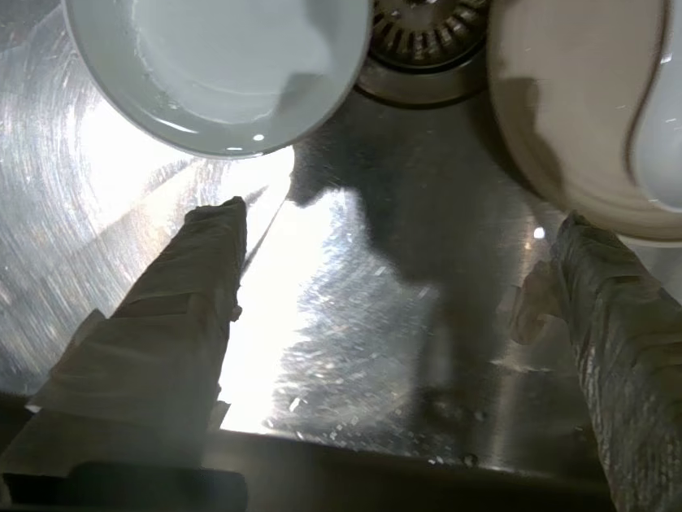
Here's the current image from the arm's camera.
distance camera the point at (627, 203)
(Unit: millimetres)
I'd say 266 mm.
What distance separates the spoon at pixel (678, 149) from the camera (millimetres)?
Around 255 mm.
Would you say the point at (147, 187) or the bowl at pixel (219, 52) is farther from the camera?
That would be the point at (147, 187).
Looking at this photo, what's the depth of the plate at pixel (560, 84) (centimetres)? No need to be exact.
Roughly 26 cm.
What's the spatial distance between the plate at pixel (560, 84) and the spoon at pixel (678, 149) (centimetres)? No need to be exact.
Straight line: 7 cm.
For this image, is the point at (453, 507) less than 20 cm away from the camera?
No.
